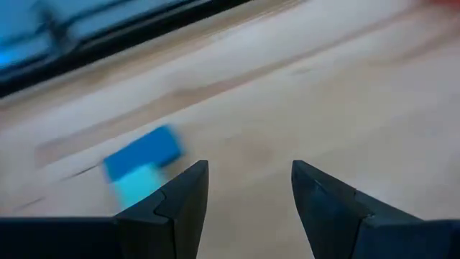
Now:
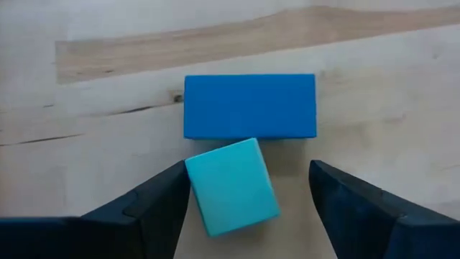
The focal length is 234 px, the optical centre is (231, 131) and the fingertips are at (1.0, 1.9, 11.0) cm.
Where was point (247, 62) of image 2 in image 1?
[145, 128]
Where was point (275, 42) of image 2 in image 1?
[158, 113]
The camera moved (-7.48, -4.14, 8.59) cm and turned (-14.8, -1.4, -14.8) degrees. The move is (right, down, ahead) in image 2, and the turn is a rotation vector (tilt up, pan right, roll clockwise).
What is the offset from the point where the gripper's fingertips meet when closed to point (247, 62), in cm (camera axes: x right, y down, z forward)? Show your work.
Match in image 1: (145, 128)
Lens distortion: small
Without the rotation = (145, 128) rotated by (14.8, 1.4, 14.8) degrees = (159, 44)
Shift in x = 159 - 247 = -88 px
Pixels from centre = 159 - 231 = -72 px
Depth = (focal length · move right - pixels from centre · move ahead) / shift = (234 · (-7.48) - (-72) · 8.59) / (-88) = (-1750.32 - (-618.48)) / (-88) = -1131.84 / (-88) = 12.9 cm
Right of the camera = (x - centre x) · depth / focal length = (247 - 231) · 12.9 / 234 = 0.9 cm
Down from the camera = (y - centre y) · depth / focal length = (62 - 131) · 12.9 / 234 = -3.8 cm
From the fingertips = (right, down, depth) - fingertips = (0.9, -3.8, 12.9) - (1.0, 1.9, 11.0) = (-0.1, -5.7, 1.9) cm
Between the fingers? no
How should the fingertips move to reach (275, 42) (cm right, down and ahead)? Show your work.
Match in image 1: (158, 113)
Lens distortion: small
Without the rotation = (158, 113) rotated by (14.8, 1.4, 14.8) degrees = (175, 32)
Shift in x = 175 - 275 = -100 px
Pixels from centre = 175 - 231 = -56 px
Depth = (focal length · move right - pixels from centre · move ahead) / shift = (234 · (-7.48) - (-56) · 8.59) / (-100) = (-1750.32 - (-481.04)) / (-100) = -1269.28 / (-100) = 12.7 cm
Right of the camera = (x - centre x) · depth / focal length = (275 - 231) · 12.7 / 234 = 2.4 cm
Down from the camera = (y - centre y) · depth / focal length = (42 - 131) · 12.7 / 234 = -4.8 cm
From the fingertips = (right, down, depth) - fingertips = (2.4, -4.8, 12.7) - (1.0, 1.9, 11.0) = (1.4, -6.7, 1.7) cm
Between the fingers? no
